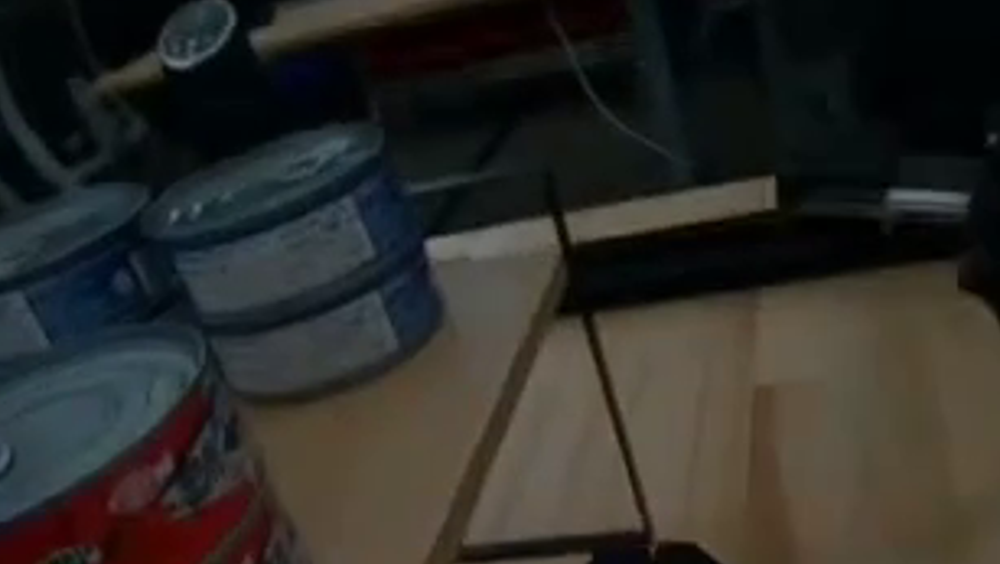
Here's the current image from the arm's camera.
Suppose the image is cut in two down the middle and only the left piece is saved. Is the silver lid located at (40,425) in the saved piece? Answer in JSON. Answer: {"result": "yes"}
Which border of the frame, right or left, lies nearest the silver lid? Answer in JSON. Answer: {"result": "left"}
